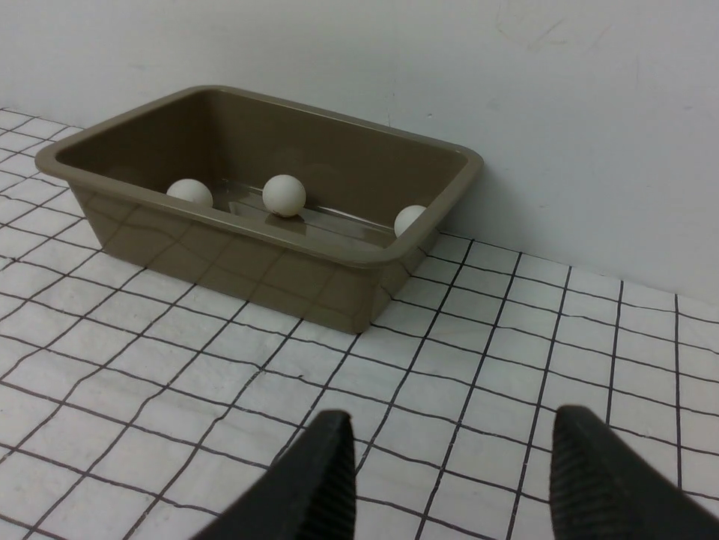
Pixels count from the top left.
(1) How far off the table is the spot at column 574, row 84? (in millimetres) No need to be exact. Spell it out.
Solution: One hundred sixty-five millimetres
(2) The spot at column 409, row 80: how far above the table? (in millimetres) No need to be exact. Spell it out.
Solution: One hundred thirty-eight millimetres
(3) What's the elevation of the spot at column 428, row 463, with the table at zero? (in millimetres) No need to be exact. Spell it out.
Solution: Zero millimetres
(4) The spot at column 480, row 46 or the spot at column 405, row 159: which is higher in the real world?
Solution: The spot at column 480, row 46
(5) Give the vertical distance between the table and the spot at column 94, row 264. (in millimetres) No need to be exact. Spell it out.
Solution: Zero millimetres
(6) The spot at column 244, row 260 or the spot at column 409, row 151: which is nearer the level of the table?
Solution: The spot at column 244, row 260
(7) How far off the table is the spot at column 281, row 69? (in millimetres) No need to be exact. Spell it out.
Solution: One hundred twenty-one millimetres
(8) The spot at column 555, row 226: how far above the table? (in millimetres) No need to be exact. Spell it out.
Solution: Thirty-four millimetres
